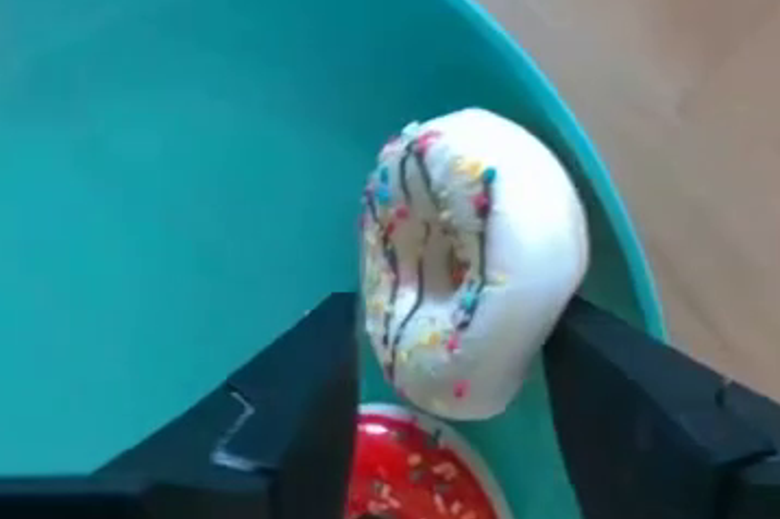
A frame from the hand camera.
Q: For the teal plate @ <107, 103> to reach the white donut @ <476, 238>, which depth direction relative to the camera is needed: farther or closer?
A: Closer.
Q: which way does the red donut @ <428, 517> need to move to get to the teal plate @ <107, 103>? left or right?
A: Left.
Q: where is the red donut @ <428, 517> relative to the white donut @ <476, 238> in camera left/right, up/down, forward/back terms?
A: Left by 0.5 cm, down by 5.0 cm, forward by 3.1 cm.
